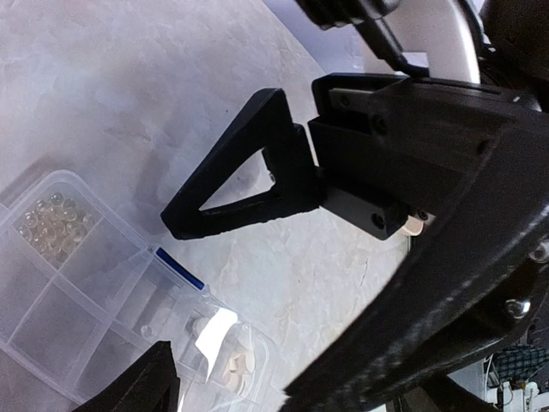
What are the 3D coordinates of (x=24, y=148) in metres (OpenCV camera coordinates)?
(-0.109, -0.025, 0.098)

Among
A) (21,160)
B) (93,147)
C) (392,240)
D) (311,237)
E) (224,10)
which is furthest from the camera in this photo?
(392,240)

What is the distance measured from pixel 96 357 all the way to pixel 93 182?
0.248ft

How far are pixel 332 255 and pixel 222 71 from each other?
170 millimetres

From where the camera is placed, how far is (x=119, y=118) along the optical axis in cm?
14.1

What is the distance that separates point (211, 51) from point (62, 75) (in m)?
0.130

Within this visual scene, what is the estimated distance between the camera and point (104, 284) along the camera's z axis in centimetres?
10.9

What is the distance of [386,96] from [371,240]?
0.754 ft

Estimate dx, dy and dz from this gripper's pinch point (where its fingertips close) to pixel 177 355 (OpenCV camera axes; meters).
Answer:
(-0.045, 0.016, 0.025)

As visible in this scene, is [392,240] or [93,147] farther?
[392,240]

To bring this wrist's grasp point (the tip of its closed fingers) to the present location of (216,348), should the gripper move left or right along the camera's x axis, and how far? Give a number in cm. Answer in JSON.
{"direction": "left", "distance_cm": 3.0}

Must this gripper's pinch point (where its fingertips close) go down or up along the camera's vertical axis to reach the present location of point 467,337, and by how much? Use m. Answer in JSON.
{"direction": "up", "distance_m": 0.017}

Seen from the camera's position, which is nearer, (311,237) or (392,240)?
(311,237)

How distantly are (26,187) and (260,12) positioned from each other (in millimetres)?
342

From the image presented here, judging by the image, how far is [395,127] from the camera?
0.296ft

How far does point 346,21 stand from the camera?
0.246 ft

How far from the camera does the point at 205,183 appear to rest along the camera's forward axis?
0.123m

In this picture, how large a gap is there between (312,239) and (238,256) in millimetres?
75

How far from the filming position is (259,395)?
0.458 feet

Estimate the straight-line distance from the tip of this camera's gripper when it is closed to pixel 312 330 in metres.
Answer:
0.102

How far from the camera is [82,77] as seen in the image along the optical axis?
0.130m

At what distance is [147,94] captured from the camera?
0.524 feet

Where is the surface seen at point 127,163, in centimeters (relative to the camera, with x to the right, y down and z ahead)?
(-7.3, -2.1, 13.7)

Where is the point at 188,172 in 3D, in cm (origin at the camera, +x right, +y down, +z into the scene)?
(-4.9, -1.9, 16.4)

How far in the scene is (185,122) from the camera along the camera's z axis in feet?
0.575

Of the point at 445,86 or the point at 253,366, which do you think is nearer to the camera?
the point at 445,86

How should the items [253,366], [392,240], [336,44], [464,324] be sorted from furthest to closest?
[336,44] > [392,240] > [253,366] > [464,324]
